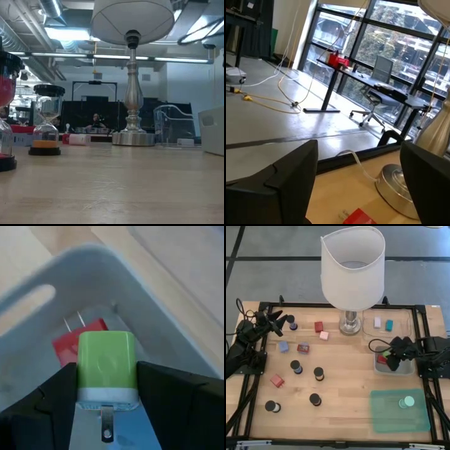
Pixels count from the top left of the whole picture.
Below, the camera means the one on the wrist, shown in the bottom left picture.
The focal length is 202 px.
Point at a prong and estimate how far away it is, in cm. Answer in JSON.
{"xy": [105, 428], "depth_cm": 9.3}
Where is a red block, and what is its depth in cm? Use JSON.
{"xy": [68, 344], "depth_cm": 14.7}
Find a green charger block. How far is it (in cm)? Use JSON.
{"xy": [105, 364], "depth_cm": 10.1}
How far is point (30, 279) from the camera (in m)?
0.117
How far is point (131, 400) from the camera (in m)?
0.095
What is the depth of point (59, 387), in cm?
7.4
